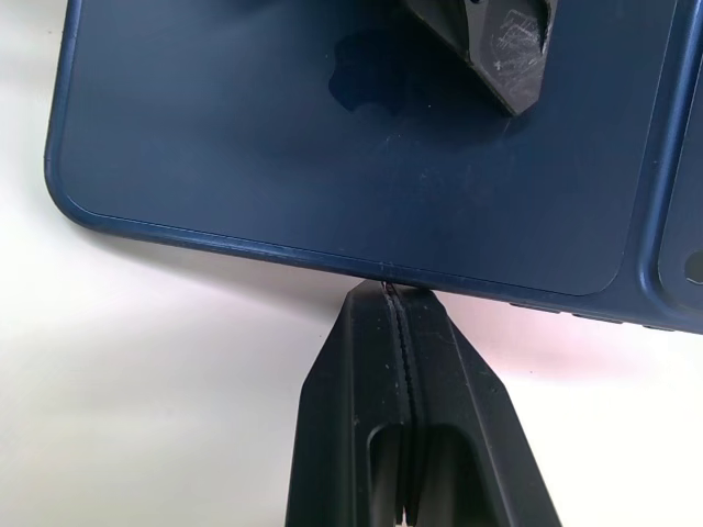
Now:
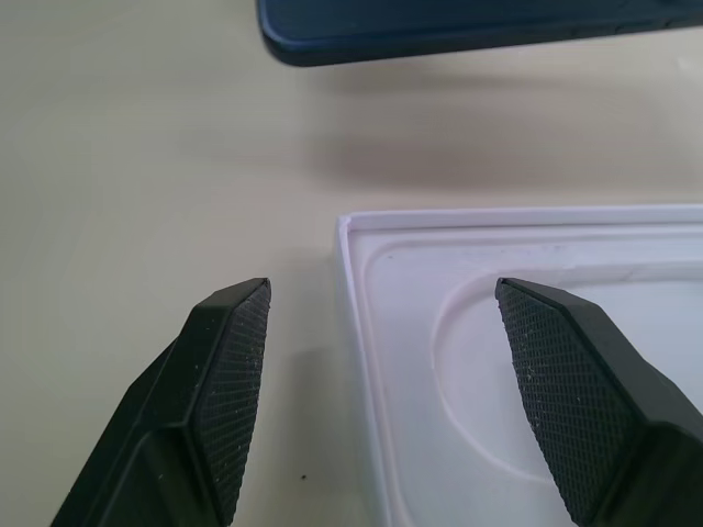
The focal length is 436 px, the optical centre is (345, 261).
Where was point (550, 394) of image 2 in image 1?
on the gripper
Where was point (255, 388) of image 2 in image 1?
on the gripper
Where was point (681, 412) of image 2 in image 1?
on the gripper
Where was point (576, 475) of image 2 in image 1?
on the gripper
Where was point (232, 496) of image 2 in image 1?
on the gripper
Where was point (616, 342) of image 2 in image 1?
on the gripper
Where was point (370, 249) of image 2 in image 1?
out of view
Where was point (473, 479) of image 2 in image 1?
out of view
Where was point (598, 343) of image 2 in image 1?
on the gripper
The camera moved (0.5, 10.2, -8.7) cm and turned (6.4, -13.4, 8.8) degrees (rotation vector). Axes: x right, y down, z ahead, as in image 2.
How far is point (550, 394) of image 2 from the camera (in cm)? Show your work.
In image 1: it moves with the camera, so can't triangulate
Depth ≈ 7.7 cm
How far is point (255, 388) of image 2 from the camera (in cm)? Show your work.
In image 1: it moves with the camera, so can't triangulate
Depth ≈ 8.5 cm
